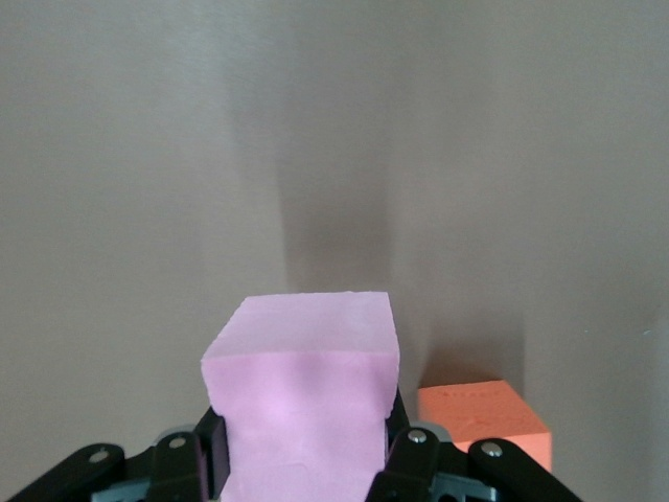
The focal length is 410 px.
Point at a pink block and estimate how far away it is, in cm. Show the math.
Location: (300, 370)
Opposite edges: (209, 396), (393, 396)
Size in pixels = 393 - 209 = 184 px
Real size ≈ 5.8 cm
Distance from the camera = focal length × real size / size in pixels = 410 × 5.8 / 184 = 12.9 cm
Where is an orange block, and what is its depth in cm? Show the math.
Location: (475, 412)
Opposite edges: (418, 400), (549, 431)
Size in pixels = √((549 - 418)² + (431 - 400)²) = 135 px
Real size ≈ 7.7 cm
Distance from the camera = focal length × real size / size in pixels = 410 × 7.7 / 135 = 23.4 cm
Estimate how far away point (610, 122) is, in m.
0.239
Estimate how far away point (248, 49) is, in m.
0.224
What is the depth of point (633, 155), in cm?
24.3
